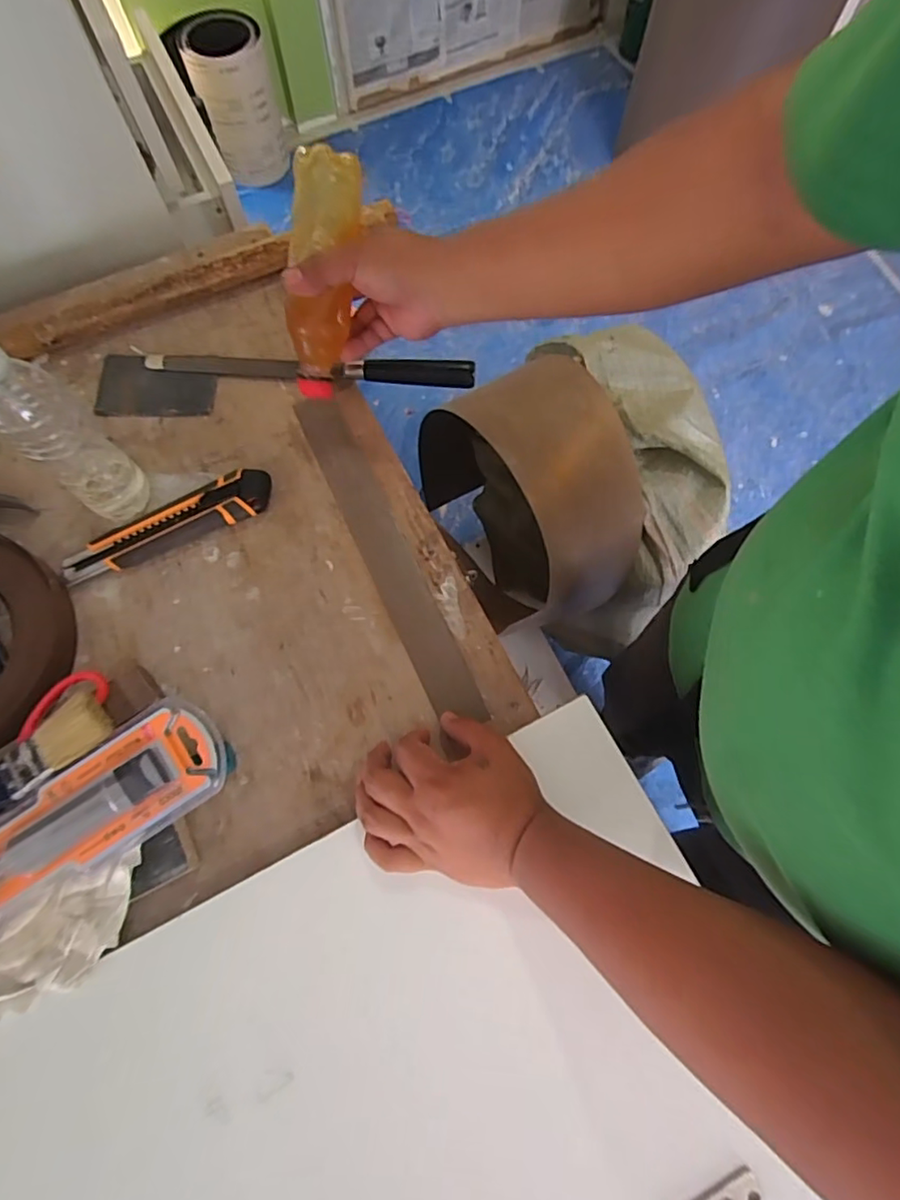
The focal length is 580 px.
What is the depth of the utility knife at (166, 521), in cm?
52.6
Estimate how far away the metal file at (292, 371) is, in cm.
57.8
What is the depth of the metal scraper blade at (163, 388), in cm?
57.9
